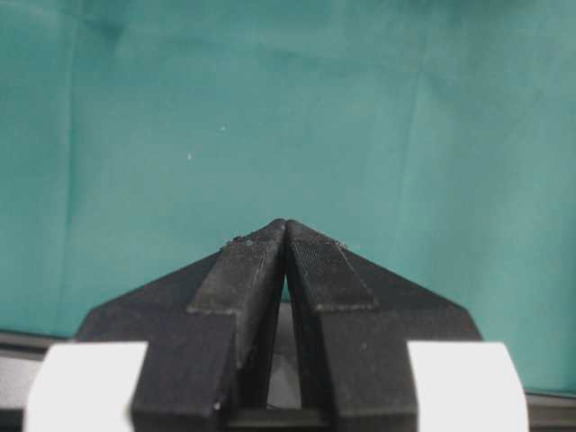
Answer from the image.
What's the depth to point column 348, row 49? -> I'd estimate 0.291 m.
Is point column 306, row 193 less than 0.16 m away from where the picture was taken? -> no
Could you tell me how far apart point column 348, row 49 and point column 306, row 193 really are? -> Looks like 0.076 m.
What is the depth value of point column 116, row 126? -> It's roughly 0.291 m from the lens.
